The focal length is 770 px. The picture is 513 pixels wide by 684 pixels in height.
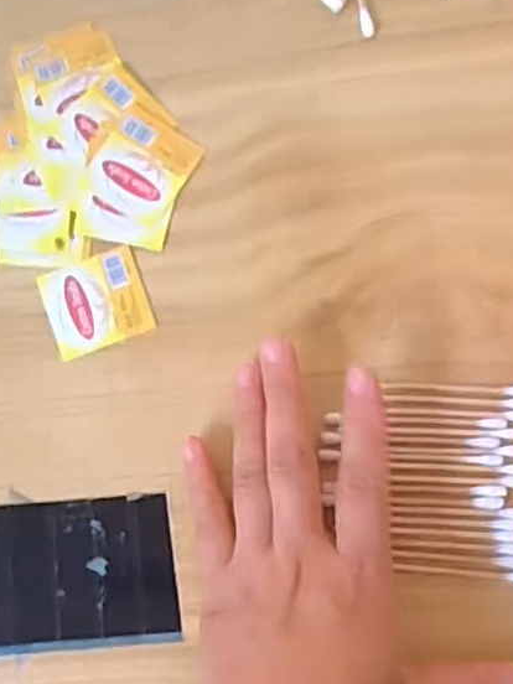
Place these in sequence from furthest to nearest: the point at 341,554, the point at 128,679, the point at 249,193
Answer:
the point at 249,193 > the point at 128,679 > the point at 341,554

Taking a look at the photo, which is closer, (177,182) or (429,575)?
(429,575)

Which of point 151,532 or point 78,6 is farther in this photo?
point 78,6

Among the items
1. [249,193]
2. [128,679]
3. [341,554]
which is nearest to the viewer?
[341,554]

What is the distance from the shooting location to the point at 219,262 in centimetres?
32.9

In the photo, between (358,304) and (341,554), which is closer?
(341,554)

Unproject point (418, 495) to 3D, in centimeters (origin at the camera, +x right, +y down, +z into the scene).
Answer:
(6.3, 6.0, 30.1)

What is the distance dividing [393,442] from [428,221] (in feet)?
0.306

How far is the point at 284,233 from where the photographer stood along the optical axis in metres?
0.328

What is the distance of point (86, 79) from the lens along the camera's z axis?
348 mm

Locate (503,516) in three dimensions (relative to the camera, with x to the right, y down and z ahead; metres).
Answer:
(0.097, 0.068, 0.301)

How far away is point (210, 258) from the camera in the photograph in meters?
0.329

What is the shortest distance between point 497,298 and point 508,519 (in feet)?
0.292

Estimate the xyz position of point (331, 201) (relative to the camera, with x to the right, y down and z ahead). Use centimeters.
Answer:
(3.1, -5.9, 32.8)

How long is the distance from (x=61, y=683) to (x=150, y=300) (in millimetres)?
161

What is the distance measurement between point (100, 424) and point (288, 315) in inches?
3.58

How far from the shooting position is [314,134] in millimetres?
335

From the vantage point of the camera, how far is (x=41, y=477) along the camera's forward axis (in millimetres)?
320

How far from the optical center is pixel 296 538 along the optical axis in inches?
10.91

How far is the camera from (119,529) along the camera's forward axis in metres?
0.314

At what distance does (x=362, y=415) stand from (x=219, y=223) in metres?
0.106

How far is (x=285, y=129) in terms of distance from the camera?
337mm

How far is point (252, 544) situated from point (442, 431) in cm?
8.9
